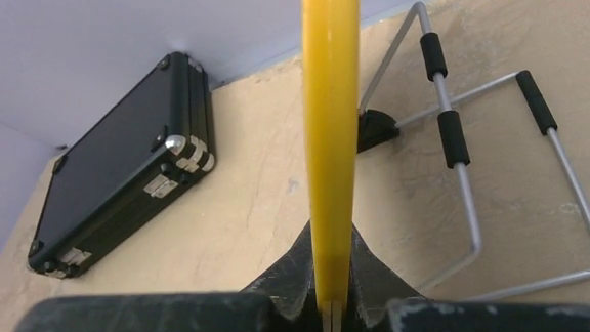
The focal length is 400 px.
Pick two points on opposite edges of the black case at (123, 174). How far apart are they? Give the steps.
Real span: about 31.9 cm
Edges: (28, 266), (208, 93)
Span in pixels = sqrt((208 - 28)^2 + (266 - 93)^2) = 250 px
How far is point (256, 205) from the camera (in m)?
0.402
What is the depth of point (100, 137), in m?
0.570
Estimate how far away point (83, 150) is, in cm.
59.3
